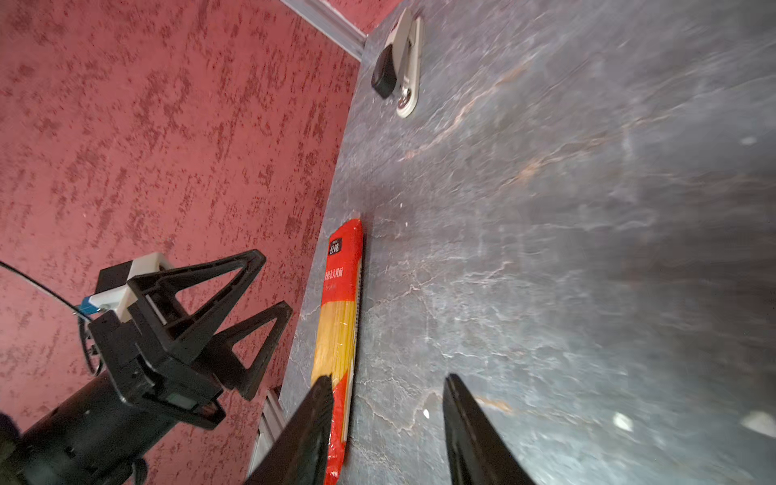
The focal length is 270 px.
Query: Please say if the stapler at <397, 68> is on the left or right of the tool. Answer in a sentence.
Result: Relative to the gripper, the stapler at <397, 68> is on the right.
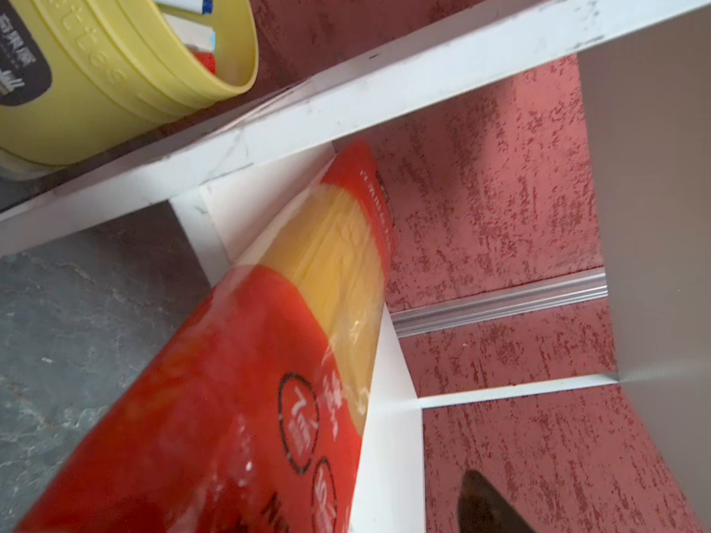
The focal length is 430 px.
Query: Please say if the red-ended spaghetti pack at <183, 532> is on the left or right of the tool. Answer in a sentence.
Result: Relative to the gripper, the red-ended spaghetti pack at <183, 532> is on the left.
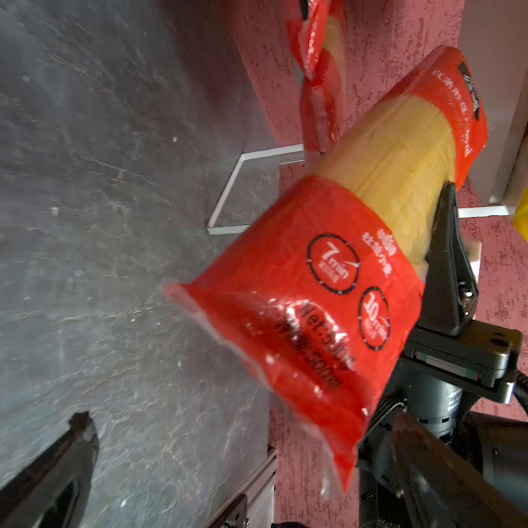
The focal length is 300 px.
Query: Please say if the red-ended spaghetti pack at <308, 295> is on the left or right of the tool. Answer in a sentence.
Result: Relative to the gripper, the red-ended spaghetti pack at <308, 295> is on the right.
